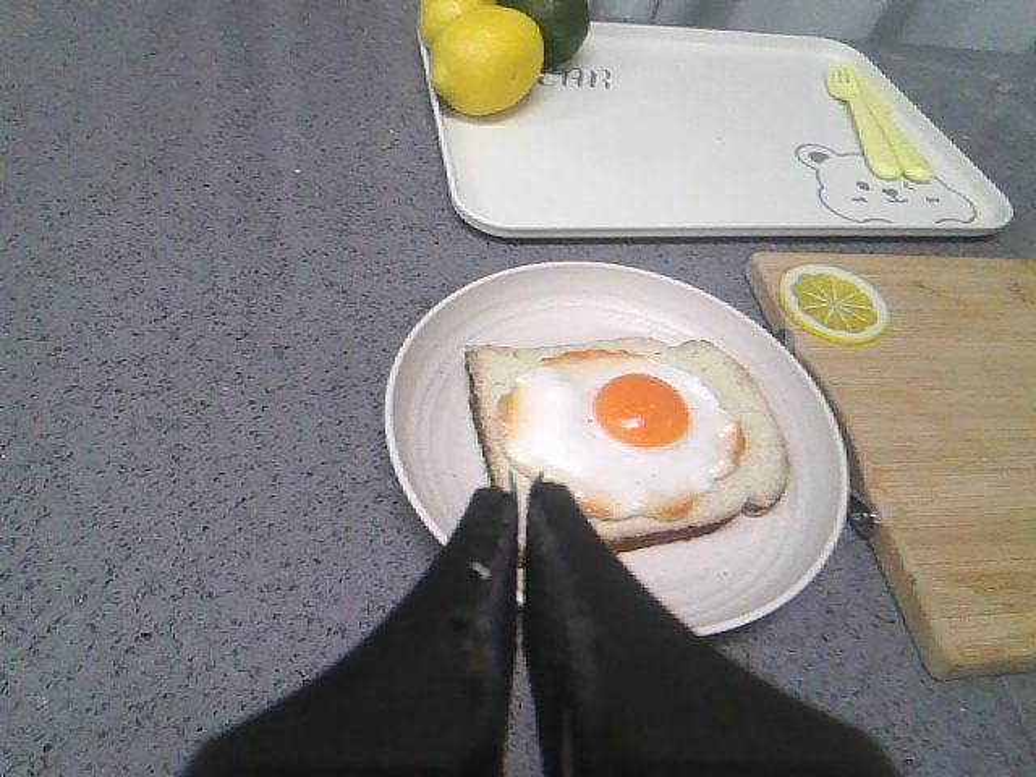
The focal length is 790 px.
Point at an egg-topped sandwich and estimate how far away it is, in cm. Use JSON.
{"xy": [659, 436], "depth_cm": 33.2}
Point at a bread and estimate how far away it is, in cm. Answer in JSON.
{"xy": [756, 481], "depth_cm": 33.7}
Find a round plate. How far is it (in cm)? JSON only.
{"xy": [732, 575], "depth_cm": 31.9}
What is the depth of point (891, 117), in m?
0.62
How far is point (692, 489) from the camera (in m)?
0.32
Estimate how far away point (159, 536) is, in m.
0.30
